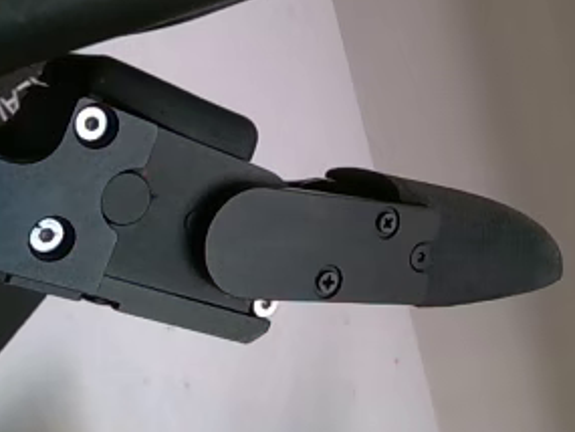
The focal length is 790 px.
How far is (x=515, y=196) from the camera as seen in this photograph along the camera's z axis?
20.36 inches

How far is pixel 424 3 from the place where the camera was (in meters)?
0.488

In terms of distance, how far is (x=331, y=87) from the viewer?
491mm

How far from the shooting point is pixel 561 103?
48.2cm

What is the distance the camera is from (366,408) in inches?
18.45

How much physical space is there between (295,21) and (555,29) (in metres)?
0.159

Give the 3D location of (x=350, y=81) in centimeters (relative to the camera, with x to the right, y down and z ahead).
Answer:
(4.2, -9.0, 52.2)

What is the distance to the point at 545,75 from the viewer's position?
479 mm

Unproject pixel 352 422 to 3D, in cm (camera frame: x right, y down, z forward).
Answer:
(3.5, 11.1, 44.6)

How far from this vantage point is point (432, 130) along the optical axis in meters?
0.519

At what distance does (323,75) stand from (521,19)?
12.6 centimetres

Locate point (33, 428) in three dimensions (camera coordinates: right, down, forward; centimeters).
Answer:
(-7.0, 5.8, 22.7)

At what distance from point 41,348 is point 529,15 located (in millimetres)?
358

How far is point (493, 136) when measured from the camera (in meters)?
0.506

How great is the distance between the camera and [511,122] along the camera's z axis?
1.635 ft
